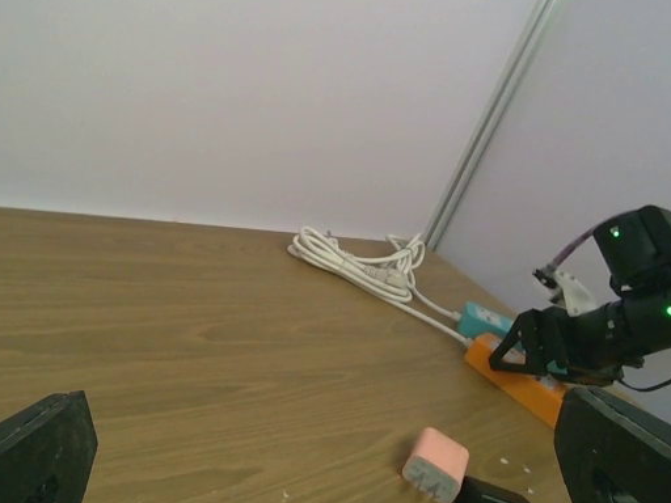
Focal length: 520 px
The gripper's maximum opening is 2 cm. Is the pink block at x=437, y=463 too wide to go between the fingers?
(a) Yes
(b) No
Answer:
(a)
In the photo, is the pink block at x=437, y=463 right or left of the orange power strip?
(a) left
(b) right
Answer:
(a)
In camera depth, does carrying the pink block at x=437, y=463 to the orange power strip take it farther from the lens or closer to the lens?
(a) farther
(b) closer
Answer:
(a)
